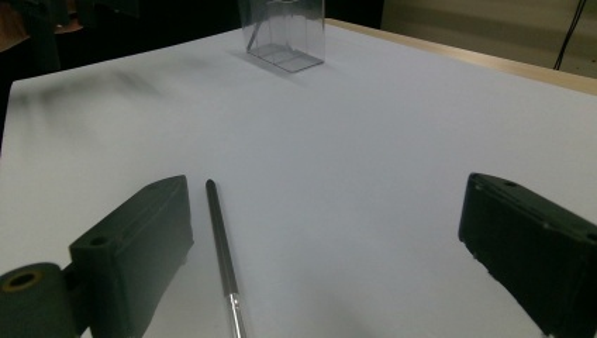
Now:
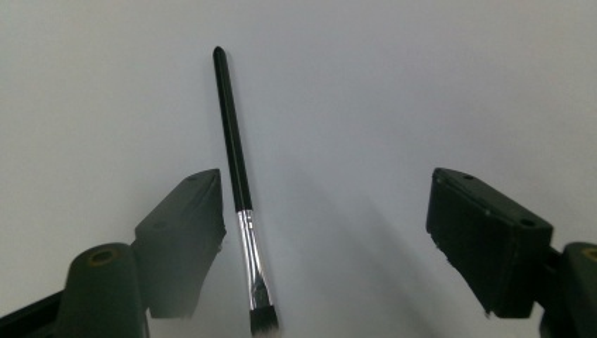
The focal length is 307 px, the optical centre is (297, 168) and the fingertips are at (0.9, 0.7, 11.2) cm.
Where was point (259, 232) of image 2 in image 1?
[245, 313]
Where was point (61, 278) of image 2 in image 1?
out of view
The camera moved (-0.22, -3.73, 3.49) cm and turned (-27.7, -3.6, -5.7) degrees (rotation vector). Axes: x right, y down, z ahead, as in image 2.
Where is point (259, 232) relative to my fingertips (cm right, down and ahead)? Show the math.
Match in image 1: (245, 313)
Lens distortion: small
Without the rotation = (245, 313) rotated by (27.7, 3.6, 5.7) degrees = (263, 150)
Shift in y = 150 - 232 = -82 px
Pixels from centre = 150 - 168 = -18 px
Depth = (focal length * move down - pixels from centre * move ahead) / shift = (307 * (-3.73) - (-18) * 3.49) / (-82) = (-1145.11 - (-62.82)) / (-82) = -1082.29 / (-82) = 13.2 cm
Right of the camera = (x - centre x) * depth / focal length = (259 - 297) * 13.2 / 307 = -1.6 cm
Down from the camera = (y - centre y) * depth / focal length = (232 - 168) * 13.2 / 307 = 2.8 cm
From the fingertips = (right, down, depth) - fingertips = (-1.6, 2.8, 13.2) - (0.9, 0.7, 11.2) = (-2.5, 2.1, 2.0) cm
If I closed now, would that point be between the fingertips? no
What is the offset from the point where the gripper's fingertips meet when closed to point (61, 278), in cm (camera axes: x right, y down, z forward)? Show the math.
Match in image 1: out of view, so can't triangulate
Depth by eye ~ 13.7 cm
Right of the camera ~ -10.7 cm
Down from the camera ~ 4.9 cm
From the fingertips = (right, down, depth) - fingertips = (-10.7, 4.9, 13.7) - (0.9, 0.7, 11.2) = (-11.6, 4.2, 2.5) cm
If I closed now, would that point be between the fingertips? no
